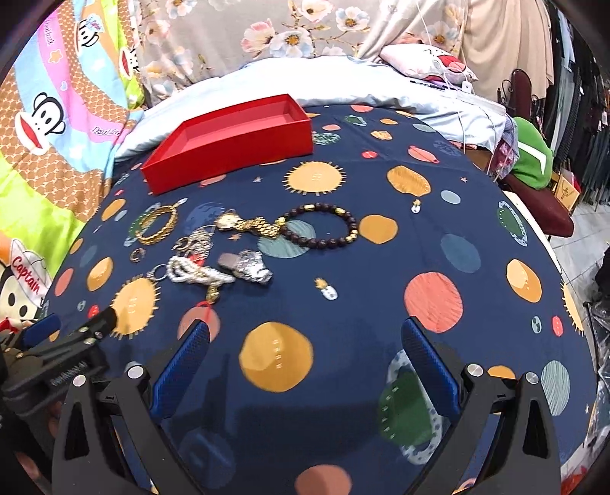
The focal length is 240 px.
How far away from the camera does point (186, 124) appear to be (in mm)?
409

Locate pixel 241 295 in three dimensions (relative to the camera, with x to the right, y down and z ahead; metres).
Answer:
(-0.049, 0.029, 0.173)

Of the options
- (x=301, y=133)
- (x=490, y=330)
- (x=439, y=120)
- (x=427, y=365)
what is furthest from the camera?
(x=439, y=120)

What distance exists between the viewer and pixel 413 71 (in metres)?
0.678

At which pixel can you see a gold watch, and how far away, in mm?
(248, 223), 216 mm

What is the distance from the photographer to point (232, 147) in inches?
10.50

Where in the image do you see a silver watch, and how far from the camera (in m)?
(248, 267), 0.172 m

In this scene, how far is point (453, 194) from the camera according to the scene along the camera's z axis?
226 mm

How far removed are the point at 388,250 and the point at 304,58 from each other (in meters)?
1.251

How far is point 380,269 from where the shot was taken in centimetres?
17.5

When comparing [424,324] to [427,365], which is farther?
[424,324]

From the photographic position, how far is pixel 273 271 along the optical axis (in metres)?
0.184

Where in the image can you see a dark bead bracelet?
(324, 225)

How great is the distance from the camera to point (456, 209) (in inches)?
8.26

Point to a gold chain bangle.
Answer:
(156, 225)

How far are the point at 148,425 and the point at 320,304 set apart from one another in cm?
13.2

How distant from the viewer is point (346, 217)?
21.1cm

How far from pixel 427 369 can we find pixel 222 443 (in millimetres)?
123

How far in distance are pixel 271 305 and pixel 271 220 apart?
91 millimetres

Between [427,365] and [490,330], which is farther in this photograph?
[490,330]

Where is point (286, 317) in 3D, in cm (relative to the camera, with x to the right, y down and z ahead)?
(-1.4, 4.2, 15.7)

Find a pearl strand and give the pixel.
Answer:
[198,272]

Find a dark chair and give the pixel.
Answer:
(541, 206)
